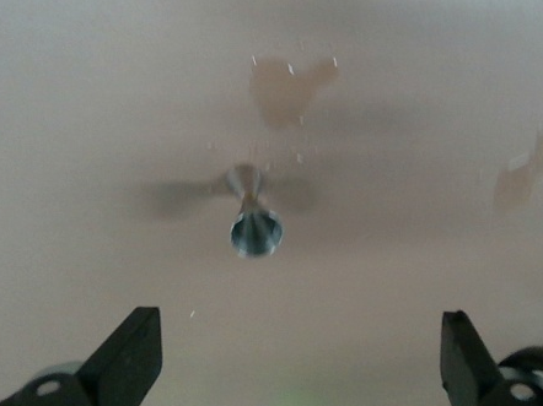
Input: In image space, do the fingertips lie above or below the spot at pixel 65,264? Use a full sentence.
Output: In the image, the fingertips are below the spot at pixel 65,264.
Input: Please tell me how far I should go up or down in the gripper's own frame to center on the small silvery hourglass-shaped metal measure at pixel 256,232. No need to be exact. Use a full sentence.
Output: The up/down move of the end effector in its own frame that lines it up with the small silvery hourglass-shaped metal measure at pixel 256,232 is 3 cm down.
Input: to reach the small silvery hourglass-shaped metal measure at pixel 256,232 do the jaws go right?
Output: no
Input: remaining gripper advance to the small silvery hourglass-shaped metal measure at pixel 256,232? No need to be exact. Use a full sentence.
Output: The fingertips would draw even with the small silvery hourglass-shaped metal measure at pixel 256,232 after a forward move of 27 cm.
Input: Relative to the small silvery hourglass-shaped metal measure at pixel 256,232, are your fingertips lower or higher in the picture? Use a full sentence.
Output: In the picture, the fingertips appear lower than the small silvery hourglass-shaped metal measure at pixel 256,232.
